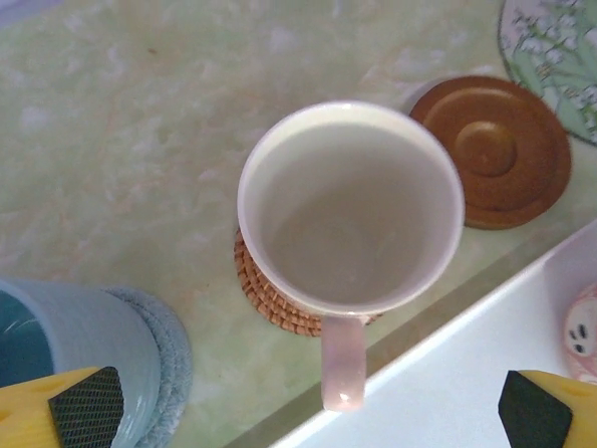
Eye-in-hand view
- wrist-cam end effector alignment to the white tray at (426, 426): Right: 7 centimetres / down: 12 centimetres
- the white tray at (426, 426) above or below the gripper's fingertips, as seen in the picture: Below
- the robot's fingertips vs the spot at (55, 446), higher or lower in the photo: Higher
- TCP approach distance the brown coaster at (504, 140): 20 centimetres
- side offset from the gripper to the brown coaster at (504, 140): Right: 13 centimetres
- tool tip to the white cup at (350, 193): 12 centimetres
